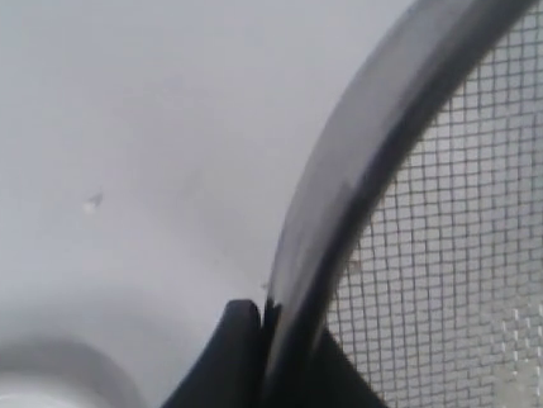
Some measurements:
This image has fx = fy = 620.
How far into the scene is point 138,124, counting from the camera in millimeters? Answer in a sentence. The camera is separated from point 138,124 by 173 mm.
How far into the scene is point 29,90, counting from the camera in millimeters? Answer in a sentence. The camera is separated from point 29,90 by 166 mm.
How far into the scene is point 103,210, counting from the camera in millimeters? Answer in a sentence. The camera is separated from point 103,210 by 172 mm.
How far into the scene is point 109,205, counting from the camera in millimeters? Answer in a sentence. The camera is separated from point 109,205 by 172 mm.
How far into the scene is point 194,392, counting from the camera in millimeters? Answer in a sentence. The camera is separated from point 194,392 by 85 mm.
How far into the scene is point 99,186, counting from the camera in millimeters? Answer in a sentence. The camera is separated from point 99,186 by 171 mm.
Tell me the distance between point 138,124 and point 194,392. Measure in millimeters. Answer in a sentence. In the real scene, point 138,124 and point 194,392 are separated by 104 mm, point to point.
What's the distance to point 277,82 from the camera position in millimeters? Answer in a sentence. The camera sees point 277,82 at a depth of 182 mm.
